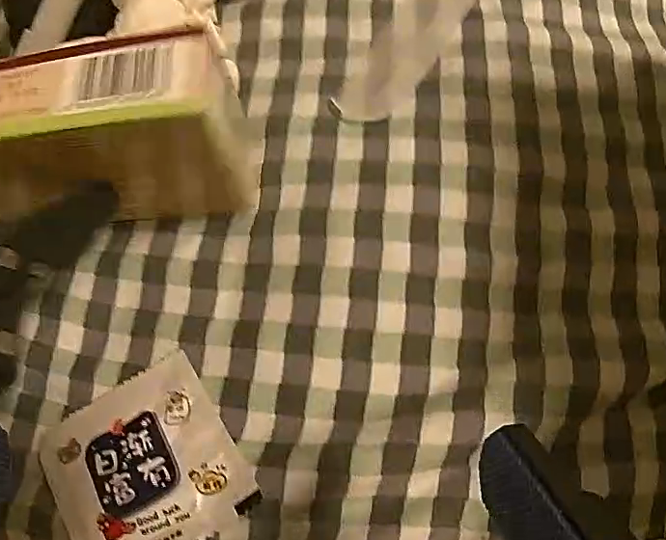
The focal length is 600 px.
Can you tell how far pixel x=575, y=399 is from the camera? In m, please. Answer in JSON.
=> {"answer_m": 0.17}
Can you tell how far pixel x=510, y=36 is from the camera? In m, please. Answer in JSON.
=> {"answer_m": 0.22}
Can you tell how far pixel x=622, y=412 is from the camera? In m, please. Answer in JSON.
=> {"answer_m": 0.17}
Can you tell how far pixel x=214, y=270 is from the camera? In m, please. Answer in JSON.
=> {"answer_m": 0.20}
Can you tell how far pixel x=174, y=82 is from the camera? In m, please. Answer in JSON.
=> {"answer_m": 0.15}
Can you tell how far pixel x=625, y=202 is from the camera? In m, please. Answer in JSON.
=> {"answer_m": 0.20}
